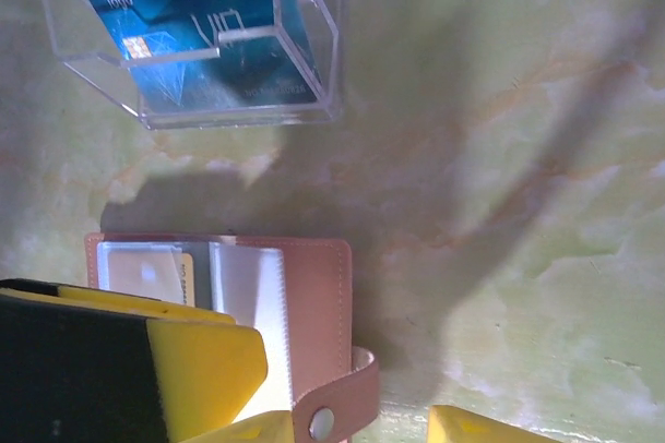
Prompt: Which side of the blue credit card @ x=202, y=44 do I nudge, left or right, so it ends up farther from the middle of the image?
Response: Right.

Prompt: Suppose the blue credit card @ x=202, y=44 were carried across to the other side of the gripper. Would the gripper then be to the left of it, as the camera sees it?
Response: Yes.

